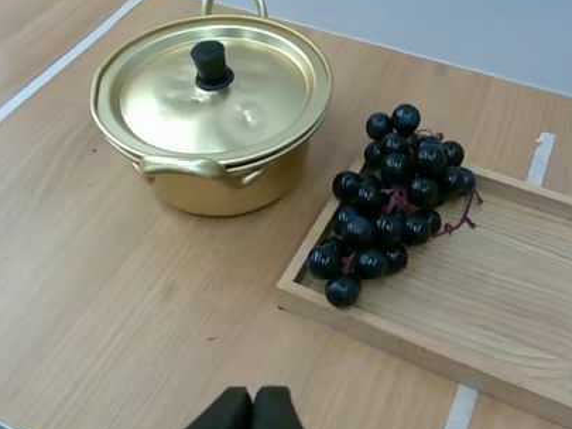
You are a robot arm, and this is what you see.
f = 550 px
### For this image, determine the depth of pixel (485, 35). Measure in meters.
0.493 metres

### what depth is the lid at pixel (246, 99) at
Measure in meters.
0.388 metres

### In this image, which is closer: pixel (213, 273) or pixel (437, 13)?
Pixel (213, 273)

